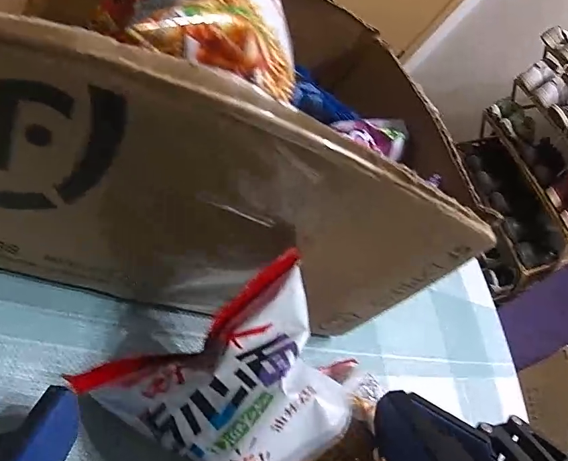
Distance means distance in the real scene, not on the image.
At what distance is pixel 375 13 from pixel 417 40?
0.410 meters

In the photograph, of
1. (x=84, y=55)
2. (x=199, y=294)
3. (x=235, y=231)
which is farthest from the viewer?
(x=199, y=294)

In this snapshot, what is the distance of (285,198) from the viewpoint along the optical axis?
0.409ft

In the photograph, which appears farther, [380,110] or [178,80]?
[380,110]

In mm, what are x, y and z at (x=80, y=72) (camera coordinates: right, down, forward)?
(-45, -38, 81)

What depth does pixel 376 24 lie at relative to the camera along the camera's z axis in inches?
84.92

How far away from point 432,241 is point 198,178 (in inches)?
3.62

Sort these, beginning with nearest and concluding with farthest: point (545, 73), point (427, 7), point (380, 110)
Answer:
point (380, 110) < point (545, 73) < point (427, 7)

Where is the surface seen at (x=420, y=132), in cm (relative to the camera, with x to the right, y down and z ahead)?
(7.0, -5.0, 19.8)

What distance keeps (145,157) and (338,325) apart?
14.0 cm

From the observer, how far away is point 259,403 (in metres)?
0.108

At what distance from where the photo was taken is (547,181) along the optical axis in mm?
1419

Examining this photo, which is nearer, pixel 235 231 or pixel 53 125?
pixel 53 125

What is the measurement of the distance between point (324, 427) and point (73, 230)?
101mm

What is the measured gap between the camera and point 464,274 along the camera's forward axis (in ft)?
1.321

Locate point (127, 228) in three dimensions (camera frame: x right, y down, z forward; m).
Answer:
(-0.051, -0.001, 0.129)

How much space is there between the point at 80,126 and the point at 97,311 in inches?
3.58

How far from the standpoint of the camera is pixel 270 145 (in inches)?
4.20

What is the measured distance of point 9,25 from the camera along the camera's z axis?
0.228 ft

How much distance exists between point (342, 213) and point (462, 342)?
0.253 meters

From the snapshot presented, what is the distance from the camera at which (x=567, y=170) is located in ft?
4.361

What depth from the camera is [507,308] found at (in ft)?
4.648
